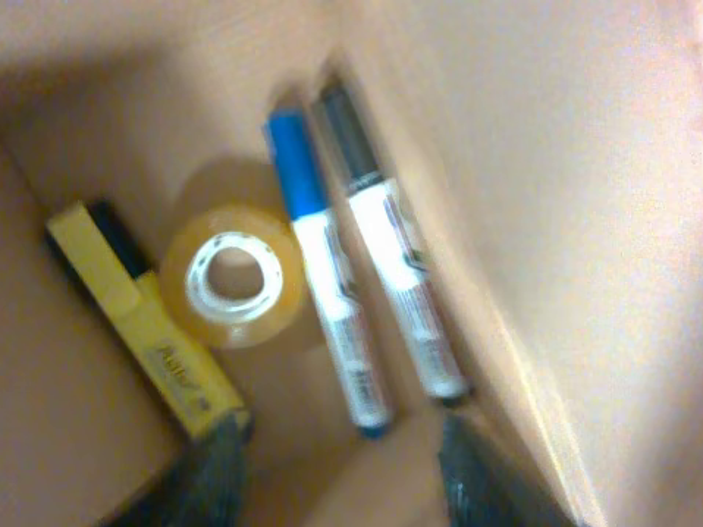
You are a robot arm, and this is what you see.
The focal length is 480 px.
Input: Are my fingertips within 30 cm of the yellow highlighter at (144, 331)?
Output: Yes
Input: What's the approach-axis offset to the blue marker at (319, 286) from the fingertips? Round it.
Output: Still 10 cm.
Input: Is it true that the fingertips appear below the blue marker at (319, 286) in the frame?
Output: Yes.
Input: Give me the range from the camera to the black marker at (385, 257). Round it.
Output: 20 cm.
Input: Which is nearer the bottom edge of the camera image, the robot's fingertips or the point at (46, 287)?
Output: The robot's fingertips are closer to the bottom edge than the point at (46, 287).
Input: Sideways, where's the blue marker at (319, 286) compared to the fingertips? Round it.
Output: Something like 1 cm left.
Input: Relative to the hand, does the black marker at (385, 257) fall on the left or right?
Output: Should be right.
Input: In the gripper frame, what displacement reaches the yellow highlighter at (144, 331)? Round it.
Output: It's 8 cm left, 3 cm down and 9 cm forward.
